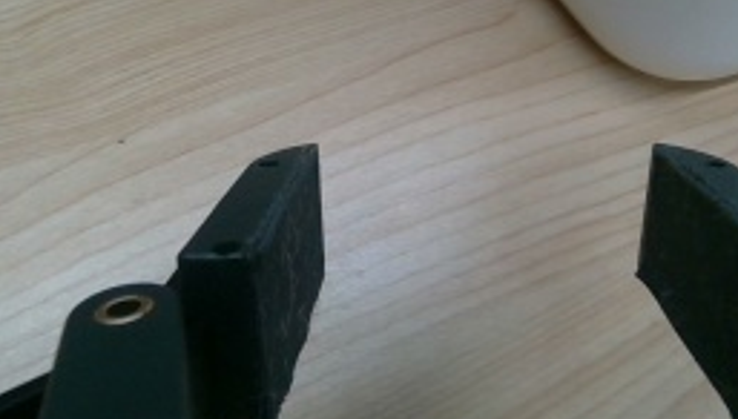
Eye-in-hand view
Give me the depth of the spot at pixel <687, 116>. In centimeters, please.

Roughly 17.3 cm from the viewpoint.

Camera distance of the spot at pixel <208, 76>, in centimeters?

17.6 cm or so.

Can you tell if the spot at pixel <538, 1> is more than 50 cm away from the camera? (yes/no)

No.

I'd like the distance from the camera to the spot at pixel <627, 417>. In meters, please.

Around 0.134 m.

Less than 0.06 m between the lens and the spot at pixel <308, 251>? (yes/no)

No.

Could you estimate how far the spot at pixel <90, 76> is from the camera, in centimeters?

That's 17.5 cm.

